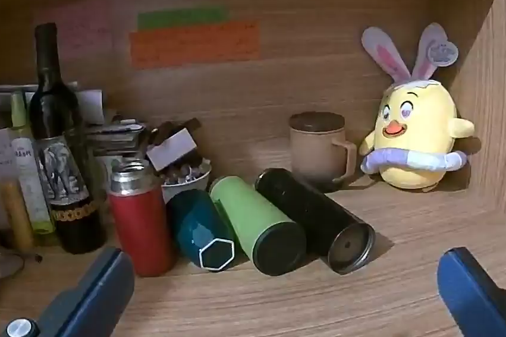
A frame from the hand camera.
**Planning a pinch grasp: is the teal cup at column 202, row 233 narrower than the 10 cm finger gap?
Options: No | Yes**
Yes

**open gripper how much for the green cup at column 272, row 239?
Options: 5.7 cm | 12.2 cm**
5.7 cm

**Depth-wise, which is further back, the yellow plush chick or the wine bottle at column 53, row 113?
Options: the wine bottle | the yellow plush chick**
the yellow plush chick

